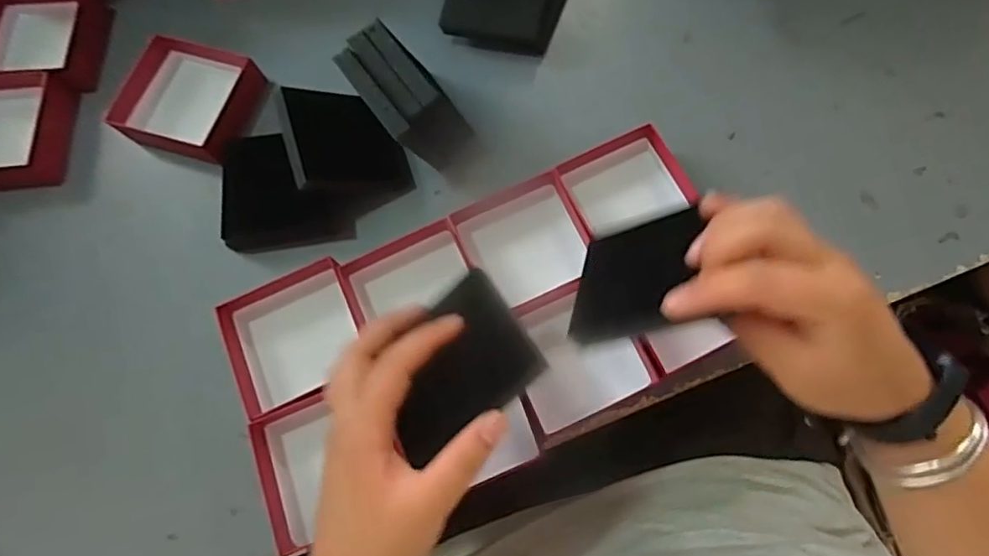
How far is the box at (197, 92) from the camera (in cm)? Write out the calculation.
Edge pixels: (124, 82), (255, 117)
Actual size ~ 11.2 cm
Size in the image = sqrt((255 - 124)**2 + (117 - 82)**2) = 136 px
Focal length ~ 580 px
Depth = focal length * actual size / size in the image = 580 * 11.2 / 136 = 47.8 cm
